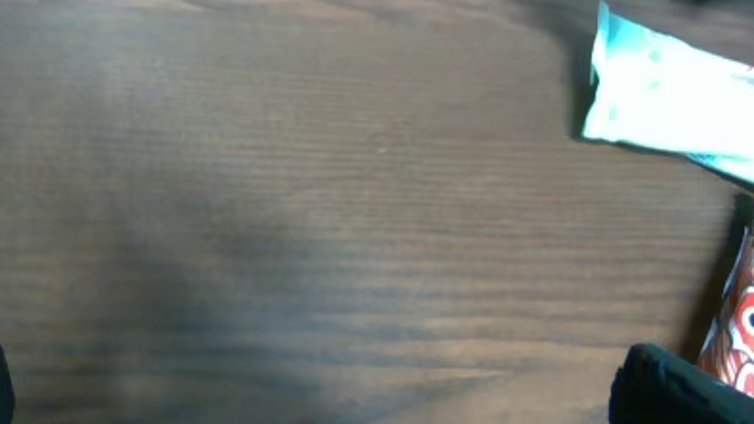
Depth of the packet at (691,104) from the viewer? In centimetres, please. No need to be exact. Answer: Its depth is about 30 centimeters.
The packet at (691,104): left or right of the hand? Answer: Should be right.
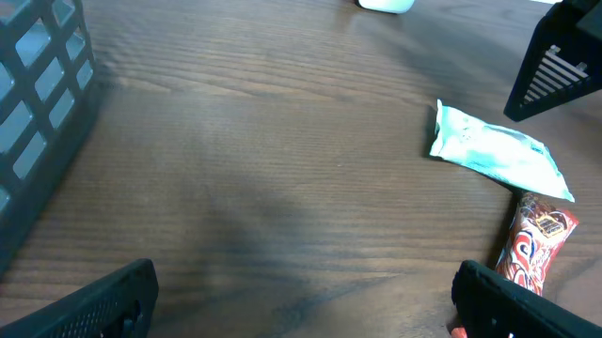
Depth of the packet at (485,146) from the viewer? In centimetres, please. No need to be exact. Answer: Its depth is about 30 centimeters.
The packet at (485,146): left or right of the hand? Answer: Should be right.
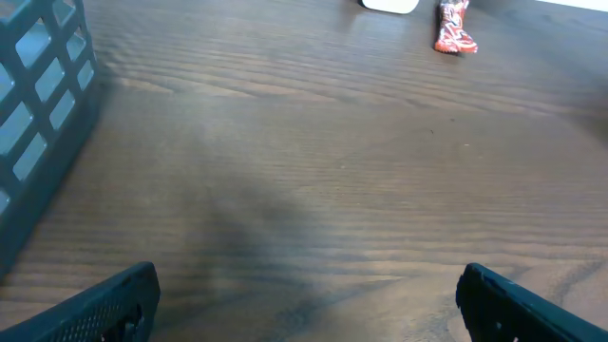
Depth of the orange printed snack packet at (454,42) from the viewer? In centimetres, please. No need to be exact. Answer: Its depth is about 42 centimeters.
The orange printed snack packet at (454,42): left or right of the hand? Answer: Should be right.
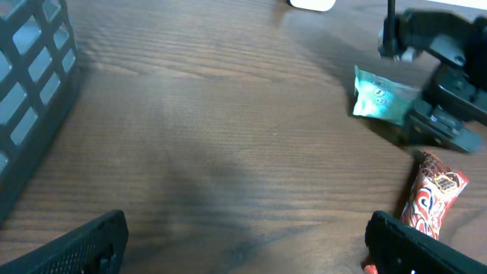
Depth of the teal packet at (386,97) from the viewer? In centimetres, please. No need to be exact. Answer: Its depth is about 28 centimeters.
The teal packet at (386,97): left or right of the hand? Answer: Should be right.
